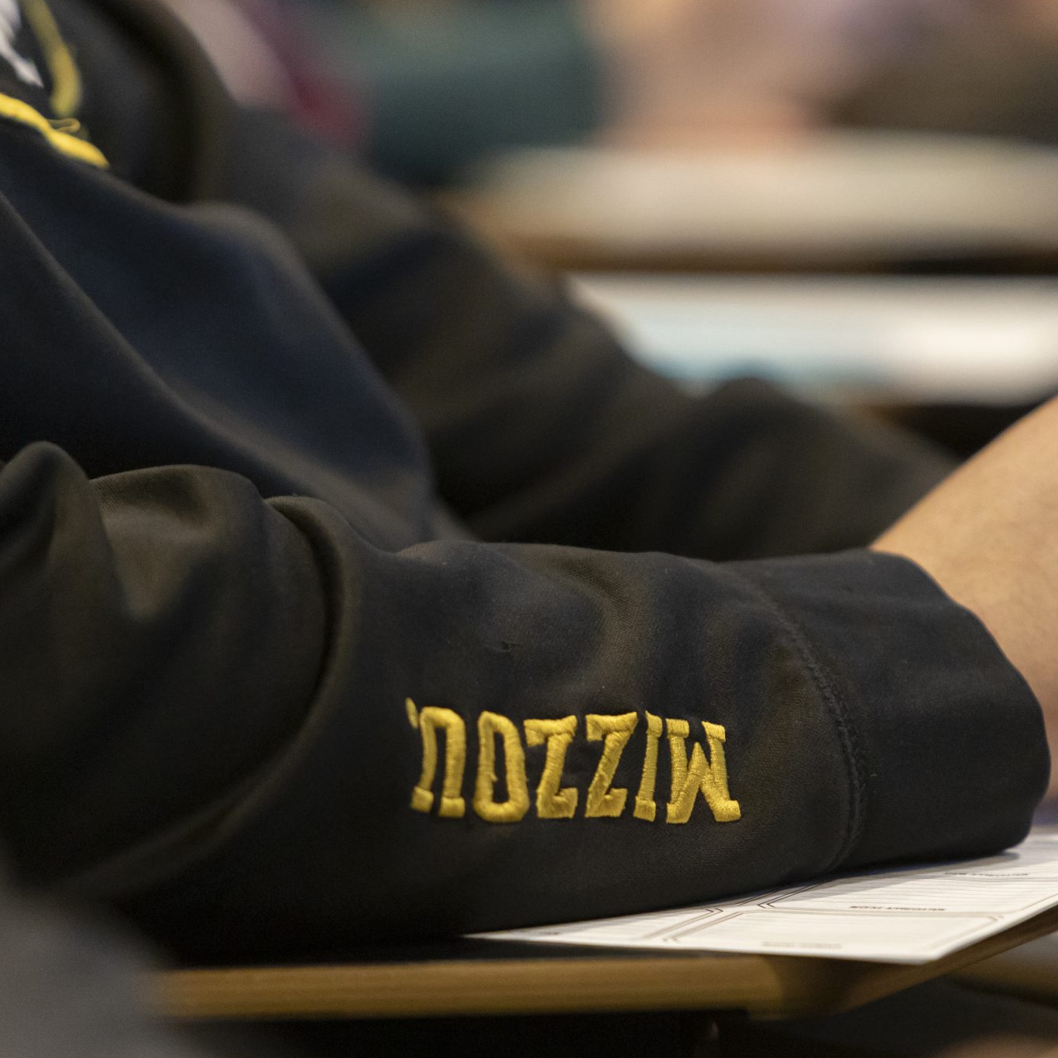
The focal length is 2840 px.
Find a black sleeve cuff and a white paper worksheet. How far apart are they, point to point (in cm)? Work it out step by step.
Black sleeve cuff: pixel (912, 705), depth ≈ 74.9 cm
White paper worksheet: pixel (984, 882), depth ≈ 73.4 cm
Difference in the image plane ≈ 4.8 cm
Depth difference = 74.9 - 73.4 = 1.5 cm
Total distance = sqrt(difference in the image plane^2 + depth difference^2) = sqrt(4.8^2 + 1.5^2) = 5.0 cm
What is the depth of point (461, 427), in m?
1.005
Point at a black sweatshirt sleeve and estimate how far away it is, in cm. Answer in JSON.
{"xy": [564, 386], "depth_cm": 101.6}
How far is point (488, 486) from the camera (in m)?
1.012
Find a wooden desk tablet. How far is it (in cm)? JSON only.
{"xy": [595, 977], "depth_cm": 65.8}
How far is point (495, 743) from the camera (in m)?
0.711
